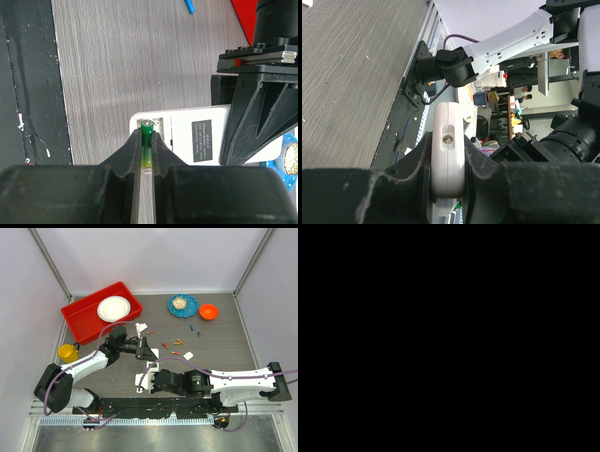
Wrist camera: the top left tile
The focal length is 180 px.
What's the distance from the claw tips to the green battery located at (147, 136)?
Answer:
roughly 0.018 m
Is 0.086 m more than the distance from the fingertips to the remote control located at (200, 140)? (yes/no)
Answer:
yes
